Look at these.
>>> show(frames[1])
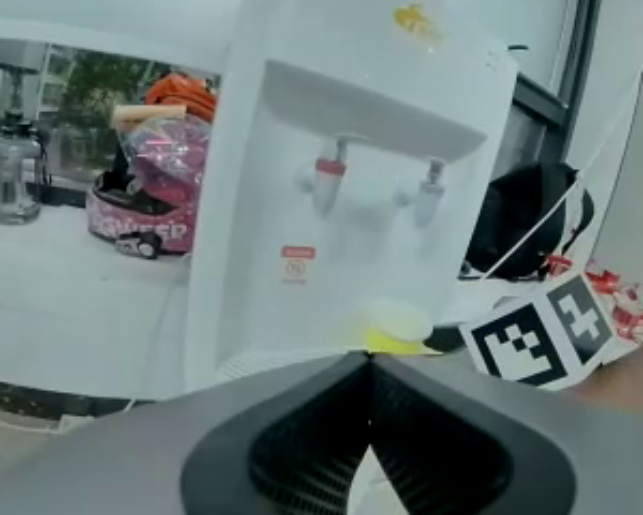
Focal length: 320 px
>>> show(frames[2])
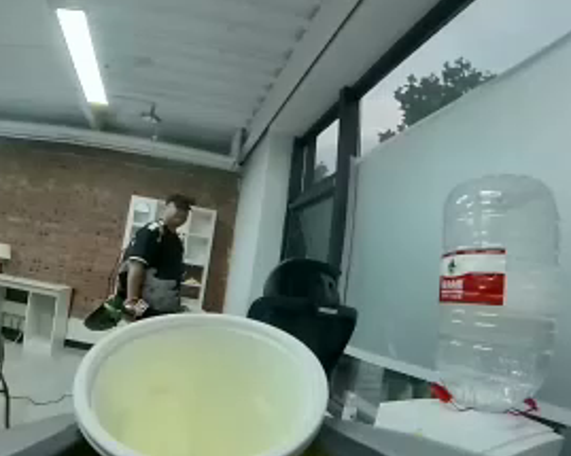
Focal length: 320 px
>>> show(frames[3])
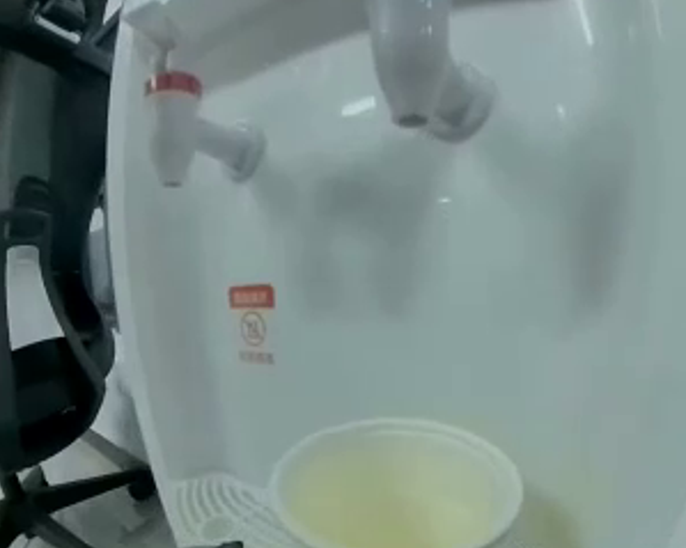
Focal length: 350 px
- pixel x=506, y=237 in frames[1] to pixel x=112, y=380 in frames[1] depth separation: 508 millimetres.
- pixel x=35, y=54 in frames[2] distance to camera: 2106 millimetres.
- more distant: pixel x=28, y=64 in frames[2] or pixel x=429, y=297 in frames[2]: Pixel x=28, y=64 in frames[2].
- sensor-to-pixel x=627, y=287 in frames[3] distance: 102 millimetres.
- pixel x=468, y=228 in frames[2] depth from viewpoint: 615 millimetres.
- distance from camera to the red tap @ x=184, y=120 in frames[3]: 149 millimetres.
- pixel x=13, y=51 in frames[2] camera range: 2019 millimetres.
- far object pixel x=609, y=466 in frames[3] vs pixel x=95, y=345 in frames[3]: Pixel x=95, y=345 in frames[3].
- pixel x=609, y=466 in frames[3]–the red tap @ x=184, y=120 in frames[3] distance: 225 millimetres.
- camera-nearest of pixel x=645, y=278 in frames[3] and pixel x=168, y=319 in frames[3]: Pixel x=645, y=278 in frames[3].
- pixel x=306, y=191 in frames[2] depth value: 2797 millimetres.
